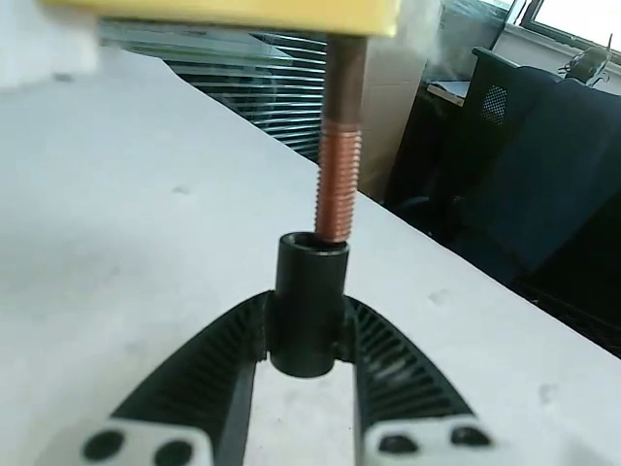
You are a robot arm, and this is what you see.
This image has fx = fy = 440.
[INFO] the black sleeve seen at (309, 282) z distance from camera (metres): 0.11
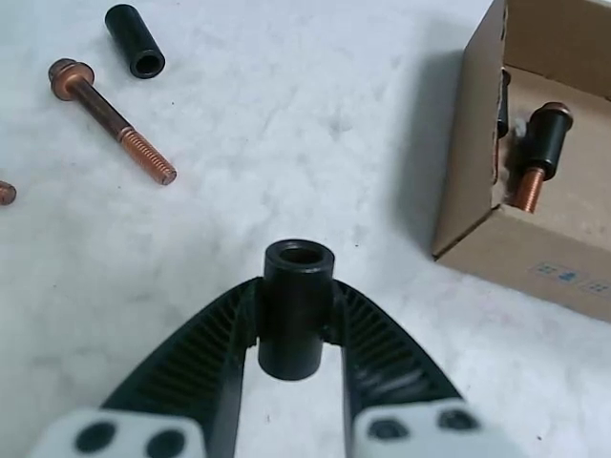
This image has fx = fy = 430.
[INFO] the sleeve seen at (297, 320) z distance from camera (metres): 0.12
